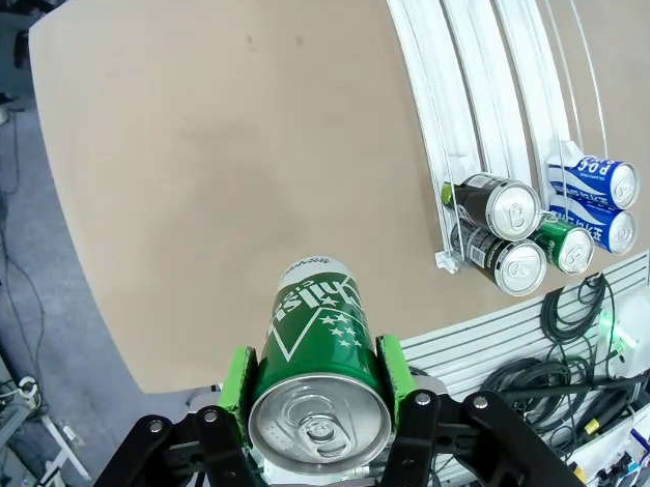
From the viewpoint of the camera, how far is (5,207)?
1.260 metres

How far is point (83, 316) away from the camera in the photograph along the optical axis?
1.402 metres

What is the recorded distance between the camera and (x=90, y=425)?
1.569 m

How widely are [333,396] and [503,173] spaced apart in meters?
0.418

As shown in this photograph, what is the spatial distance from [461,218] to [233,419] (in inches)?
13.74

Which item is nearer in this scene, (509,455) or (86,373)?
(509,455)

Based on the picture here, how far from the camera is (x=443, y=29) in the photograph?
0.390m

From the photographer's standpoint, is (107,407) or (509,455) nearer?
(509,455)

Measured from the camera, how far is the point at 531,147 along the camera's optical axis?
0.435 m

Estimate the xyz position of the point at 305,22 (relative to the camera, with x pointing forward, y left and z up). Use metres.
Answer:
(0.389, 0.023, 0.261)

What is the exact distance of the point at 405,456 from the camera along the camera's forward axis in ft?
0.263

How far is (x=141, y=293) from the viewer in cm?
46.7

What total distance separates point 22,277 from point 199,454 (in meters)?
1.866

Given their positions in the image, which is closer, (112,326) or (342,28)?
(342,28)

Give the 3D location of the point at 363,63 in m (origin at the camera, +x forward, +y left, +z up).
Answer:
(0.405, -0.045, 0.211)

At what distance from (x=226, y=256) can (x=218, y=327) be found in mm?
103

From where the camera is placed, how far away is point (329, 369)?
4.49 inches

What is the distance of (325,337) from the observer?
0.135 m

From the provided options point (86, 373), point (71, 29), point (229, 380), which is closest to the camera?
point (229, 380)

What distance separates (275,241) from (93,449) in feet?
6.814

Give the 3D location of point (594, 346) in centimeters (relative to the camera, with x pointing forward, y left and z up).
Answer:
(69.8, -63.5, -24.1)

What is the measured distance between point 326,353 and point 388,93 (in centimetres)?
36.9

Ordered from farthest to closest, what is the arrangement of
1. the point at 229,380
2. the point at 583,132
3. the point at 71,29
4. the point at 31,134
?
the point at 31,134 → the point at 583,132 → the point at 71,29 → the point at 229,380
